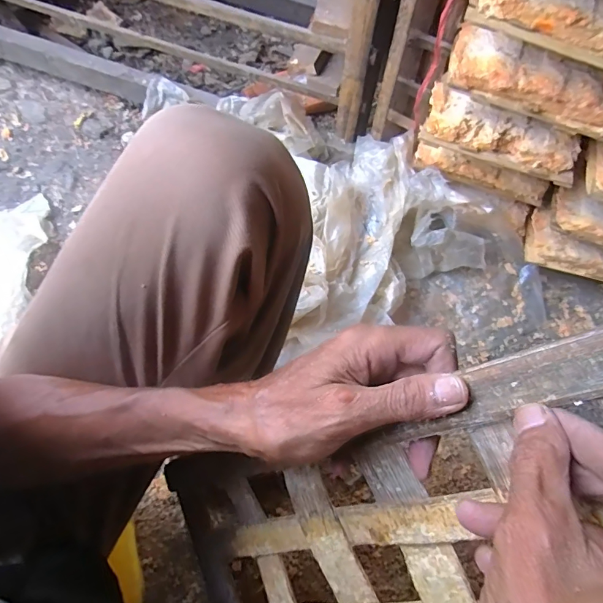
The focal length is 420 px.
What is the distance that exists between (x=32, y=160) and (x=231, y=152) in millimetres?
871

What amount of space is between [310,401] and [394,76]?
0.597m

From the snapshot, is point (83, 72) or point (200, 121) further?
point (83, 72)

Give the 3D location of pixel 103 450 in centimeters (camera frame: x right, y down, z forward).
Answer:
(-13.1, 10.0, 28.6)

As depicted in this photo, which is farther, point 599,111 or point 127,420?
point 599,111

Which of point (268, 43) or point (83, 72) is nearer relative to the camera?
point (83, 72)

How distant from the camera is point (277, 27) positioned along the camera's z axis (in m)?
0.668

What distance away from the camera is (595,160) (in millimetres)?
598

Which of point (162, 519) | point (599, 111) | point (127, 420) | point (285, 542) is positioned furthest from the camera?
point (162, 519)

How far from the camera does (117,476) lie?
356 mm

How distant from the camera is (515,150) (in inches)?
23.51

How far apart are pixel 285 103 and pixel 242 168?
59.3 cm

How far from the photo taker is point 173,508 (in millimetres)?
645

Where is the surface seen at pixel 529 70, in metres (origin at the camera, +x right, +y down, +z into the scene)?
(0.282, -0.284, 0.521)

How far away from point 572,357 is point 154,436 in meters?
0.241

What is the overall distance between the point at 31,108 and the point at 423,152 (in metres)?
0.817

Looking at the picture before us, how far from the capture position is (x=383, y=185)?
730 millimetres

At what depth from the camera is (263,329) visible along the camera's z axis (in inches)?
13.42

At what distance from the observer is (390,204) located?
73.4 centimetres

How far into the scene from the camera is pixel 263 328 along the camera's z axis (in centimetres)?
34.2

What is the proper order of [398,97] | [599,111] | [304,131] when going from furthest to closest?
1. [304,131]
2. [398,97]
3. [599,111]

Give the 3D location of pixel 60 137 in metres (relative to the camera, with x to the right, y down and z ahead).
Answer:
(-0.492, -0.334, 0.909)

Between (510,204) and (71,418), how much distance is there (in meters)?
0.716
